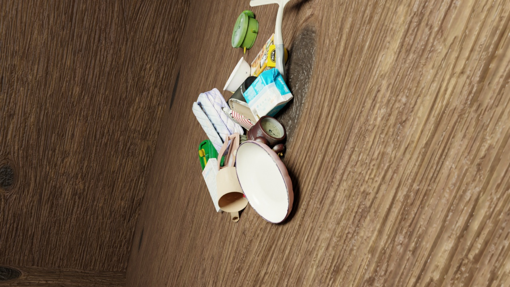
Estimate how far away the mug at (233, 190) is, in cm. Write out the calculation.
Opposite edges: (219, 169), (238, 219)
Physical size across the line of sight ≈ 15.4 cm
Apparent size = √((238 − 219)² + (219 − 169)²) = 53 px
Focal length ≈ 370 px
Depth = focal length × physical size ÷ apparent size = 370 × 15.4 ÷ 53 = 107.5 cm
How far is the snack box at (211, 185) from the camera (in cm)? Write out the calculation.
Opposite edges: (212, 158), (217, 211)
Physical size across the line of sight ≈ 17.5 cm
Apparent size = √((217 − 212)² + (211 − 158)²) = 53 px
Depth = focal length × physical size ÷ apparent size = 370 × 17.5 ÷ 53 = 122.2 cm
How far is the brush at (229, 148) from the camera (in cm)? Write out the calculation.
Opposite edges: (237, 133), (220, 169)
Physical size across the line of sight ≈ 11.7 cm
Apparent size = √((237 − 220)² + (169 − 133)²) = 40 px
Depth = focal length × physical size ÷ apparent size = 370 × 11.7 ÷ 40 = 108.2 cm
